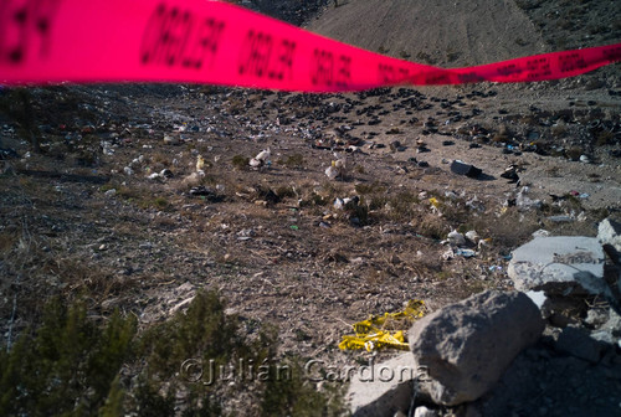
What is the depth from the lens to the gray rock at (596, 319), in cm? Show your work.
Edges: (584, 318), (608, 318)
Physical size across the line of sight ~ 15.4 cm
Size in pixels = 608 - 584 = 24 px
Focal length ~ 430 px
Distance = focal length * physical size / size in pixels = 430 * 15.4 / 24 = 275.9 cm
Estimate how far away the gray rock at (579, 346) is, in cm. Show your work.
Edges: (558, 335), (602, 351)
Physical size across the line of sight ~ 24.6 cm
Size in pixels = sqrt((602 - 558)**2 + (351 - 335)**2) = 47 px
Distance = focal length * physical size / size in pixels = 430 * 24.6 / 47 = 225.1 cm
